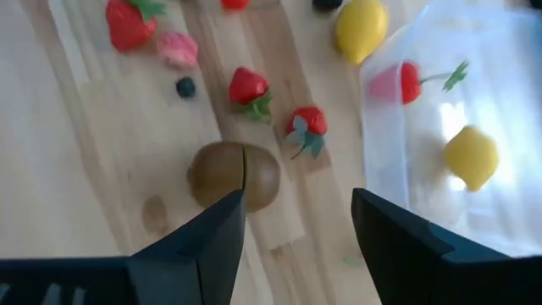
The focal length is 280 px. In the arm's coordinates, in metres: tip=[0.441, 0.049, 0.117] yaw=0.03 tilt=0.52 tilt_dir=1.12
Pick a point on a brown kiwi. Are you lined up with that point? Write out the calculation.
Brown kiwi: pixel (233, 177)
Going straight down, the gripper lands at: (259, 190)
Gap right in the image ≈ -0.019 m
Gap up in the image ≈ 0.009 m
Image right, in the arm's axes = (cos(yaw), sin(yaw)) = (cos(0.03), sin(0.03)) = (1.000, 0.030)
Image up, in the arm's axes = (-sin(yaw), cos(yaw)) = (-0.030, 1.000)
Move = gap right · image right + gap up · image up = -0.019 · (1.000, 0.030) + 0.009 · (-0.030, 1.000) = (-0.019, 0.008) m
New position = tip + move = (0.441, 0.049) + (-0.019, 0.008) = (0.422, 0.057) m
Distance to move = √((-0.019)² + 0.008²) = 0.021 m
Lined up (within 0.02 m)? 0.021 ≥ 0.02, so no
